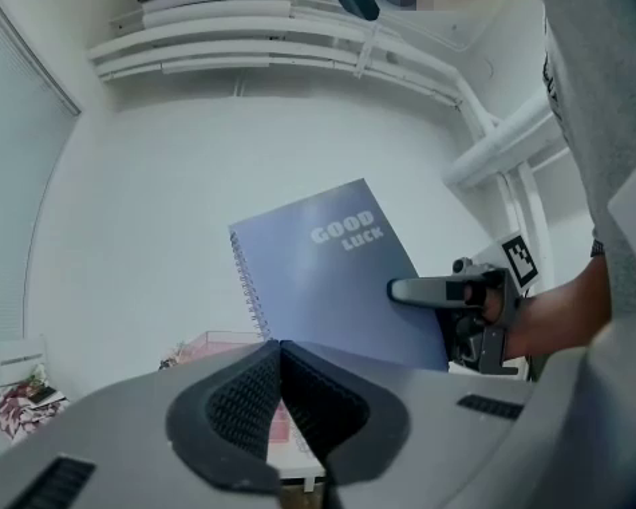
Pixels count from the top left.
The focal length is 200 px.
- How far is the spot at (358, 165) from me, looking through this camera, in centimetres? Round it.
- Roughly 133 cm
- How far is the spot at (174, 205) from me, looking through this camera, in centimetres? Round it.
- Roughly 96 cm
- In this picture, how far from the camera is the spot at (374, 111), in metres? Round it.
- Roughly 1.52 m
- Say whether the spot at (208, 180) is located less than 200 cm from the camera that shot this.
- Yes
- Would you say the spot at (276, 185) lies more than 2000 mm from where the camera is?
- No
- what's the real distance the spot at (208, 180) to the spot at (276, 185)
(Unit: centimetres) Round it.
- Roughly 43 cm
